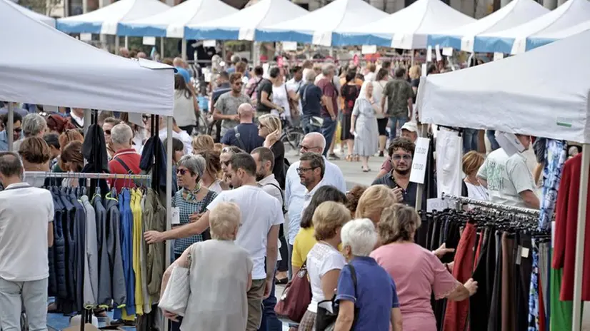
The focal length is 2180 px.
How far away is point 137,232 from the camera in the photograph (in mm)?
17062

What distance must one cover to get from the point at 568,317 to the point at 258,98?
84.8 ft

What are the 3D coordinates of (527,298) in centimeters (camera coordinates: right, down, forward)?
(157, 90, 1472)

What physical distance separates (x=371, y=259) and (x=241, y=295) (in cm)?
215

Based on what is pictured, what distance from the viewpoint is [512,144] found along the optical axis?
60.9 feet

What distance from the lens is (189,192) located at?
17312 millimetres

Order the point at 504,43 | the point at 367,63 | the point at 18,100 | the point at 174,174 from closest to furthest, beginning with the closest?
1. the point at 18,100
2. the point at 174,174
3. the point at 504,43
4. the point at 367,63

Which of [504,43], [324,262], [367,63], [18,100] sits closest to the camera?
[324,262]

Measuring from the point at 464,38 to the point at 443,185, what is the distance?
2475 centimetres

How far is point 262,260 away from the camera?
627 inches

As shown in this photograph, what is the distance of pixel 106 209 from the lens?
17.0m

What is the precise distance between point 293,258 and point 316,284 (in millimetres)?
1580

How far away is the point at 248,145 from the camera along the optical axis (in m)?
25.8

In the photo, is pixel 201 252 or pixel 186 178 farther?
pixel 186 178

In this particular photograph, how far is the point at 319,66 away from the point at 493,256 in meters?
38.3

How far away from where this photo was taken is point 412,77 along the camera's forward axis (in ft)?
160

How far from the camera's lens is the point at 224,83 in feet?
135

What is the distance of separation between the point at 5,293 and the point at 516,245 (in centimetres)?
359

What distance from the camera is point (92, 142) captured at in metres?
18.3

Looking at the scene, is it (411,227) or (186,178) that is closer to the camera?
(411,227)

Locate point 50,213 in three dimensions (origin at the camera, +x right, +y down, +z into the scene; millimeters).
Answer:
(-1737, 342, 15453)

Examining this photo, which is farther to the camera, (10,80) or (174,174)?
(174,174)

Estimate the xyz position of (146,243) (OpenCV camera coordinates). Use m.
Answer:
(-1.17, 0.61, 17.05)
